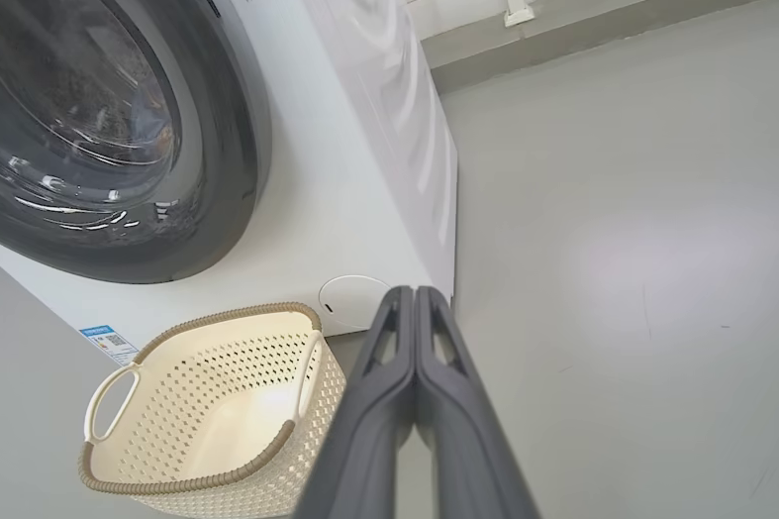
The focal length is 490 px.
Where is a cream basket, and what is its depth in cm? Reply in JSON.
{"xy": [207, 448], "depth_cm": 65.0}
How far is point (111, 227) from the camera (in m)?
0.566
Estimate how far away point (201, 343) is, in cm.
65.3
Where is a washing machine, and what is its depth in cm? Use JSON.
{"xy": [146, 136], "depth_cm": 61.8}
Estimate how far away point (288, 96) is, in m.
0.458
